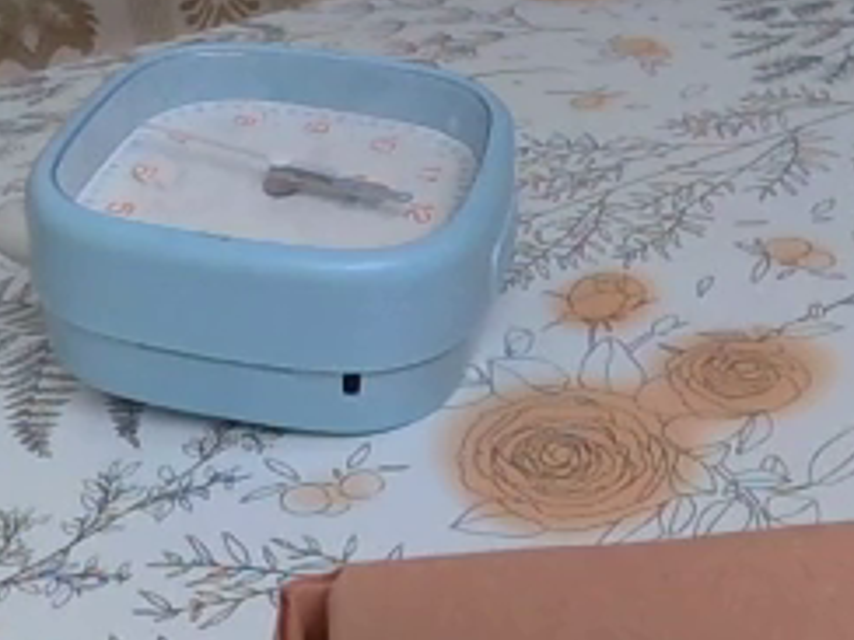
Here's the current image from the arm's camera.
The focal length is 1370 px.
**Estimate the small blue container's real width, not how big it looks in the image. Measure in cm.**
approx. 9 cm

